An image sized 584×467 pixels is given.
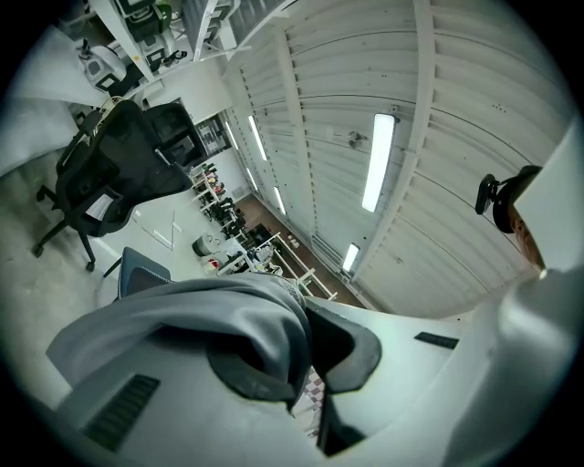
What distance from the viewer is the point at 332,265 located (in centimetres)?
467.8

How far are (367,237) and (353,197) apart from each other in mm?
948

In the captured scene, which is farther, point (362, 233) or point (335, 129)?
point (362, 233)

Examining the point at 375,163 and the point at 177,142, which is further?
the point at 375,163

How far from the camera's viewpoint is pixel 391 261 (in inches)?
96.69

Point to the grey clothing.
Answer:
(182, 314)

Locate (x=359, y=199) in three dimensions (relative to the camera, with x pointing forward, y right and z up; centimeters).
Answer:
(234.7, 126.4, 59.0)

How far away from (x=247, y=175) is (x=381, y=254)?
5313 mm

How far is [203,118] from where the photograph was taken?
3.269 metres

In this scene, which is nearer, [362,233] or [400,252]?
[400,252]

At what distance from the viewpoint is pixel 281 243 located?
17.281ft

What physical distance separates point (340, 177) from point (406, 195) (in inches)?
48.55

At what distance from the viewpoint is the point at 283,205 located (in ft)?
17.252

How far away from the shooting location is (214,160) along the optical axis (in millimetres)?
4285

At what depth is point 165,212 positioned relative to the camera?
2.005 m

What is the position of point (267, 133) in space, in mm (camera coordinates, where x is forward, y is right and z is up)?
(3534, -681, 2876)

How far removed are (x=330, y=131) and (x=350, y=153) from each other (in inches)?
20.04

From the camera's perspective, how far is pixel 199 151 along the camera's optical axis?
0.541 meters
